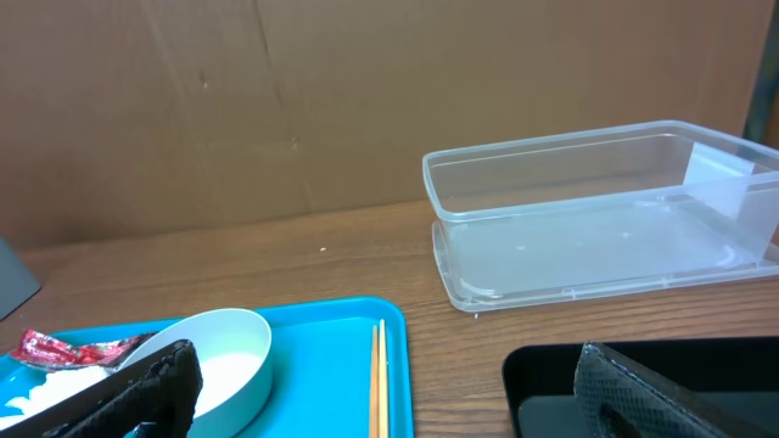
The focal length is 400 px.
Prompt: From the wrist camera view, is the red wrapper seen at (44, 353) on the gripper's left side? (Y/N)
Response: Y

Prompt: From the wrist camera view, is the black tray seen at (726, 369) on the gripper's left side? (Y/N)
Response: N

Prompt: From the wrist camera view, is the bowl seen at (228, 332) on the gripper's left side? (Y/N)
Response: Y

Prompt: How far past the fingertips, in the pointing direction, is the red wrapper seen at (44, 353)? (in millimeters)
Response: 207 millimeters

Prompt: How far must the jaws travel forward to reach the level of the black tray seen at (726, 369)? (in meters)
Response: 0.121 meters

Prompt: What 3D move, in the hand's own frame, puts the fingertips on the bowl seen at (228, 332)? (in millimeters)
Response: left 144 millimeters, then down 172 millimeters, then forward 208 millimeters

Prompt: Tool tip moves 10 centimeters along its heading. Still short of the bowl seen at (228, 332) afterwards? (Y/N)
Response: Y

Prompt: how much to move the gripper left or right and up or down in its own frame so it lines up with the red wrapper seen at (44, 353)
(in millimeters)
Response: left 322 millimeters, then down 198 millimeters

